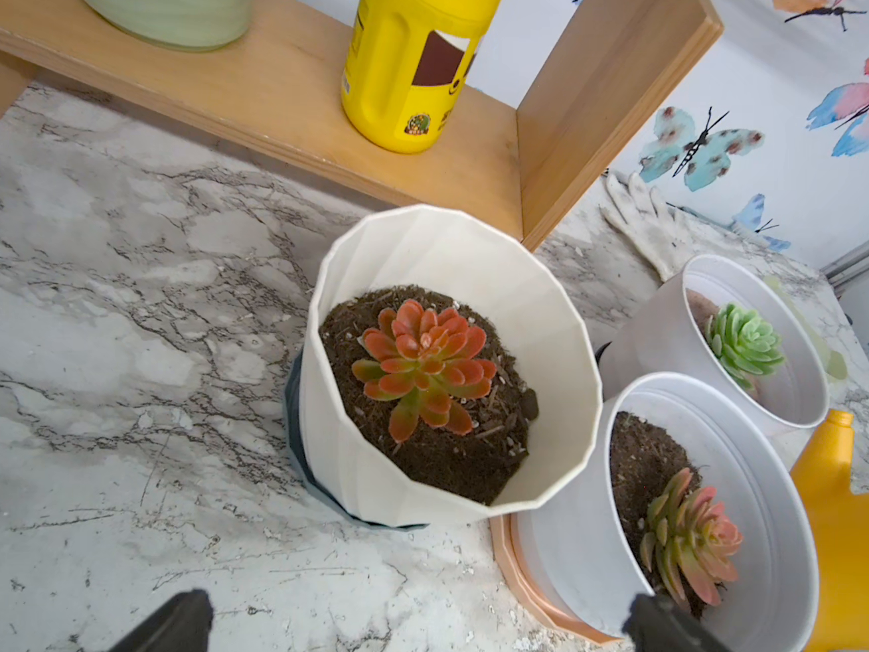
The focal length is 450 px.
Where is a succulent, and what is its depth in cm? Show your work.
Location: (428, 345)
Edge pixels: (399, 441), (445, 309)
Size in pixels = √((445 - 399)² + (441 - 309)²) = 140 px
Physical size ≈ 6.8 cm
Depth = focal length × physical size / size in pixels = 450 × 6.8 / 140 = 21.9 cm
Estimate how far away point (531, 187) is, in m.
0.328
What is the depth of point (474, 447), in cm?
22.3
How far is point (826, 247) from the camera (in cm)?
71.2
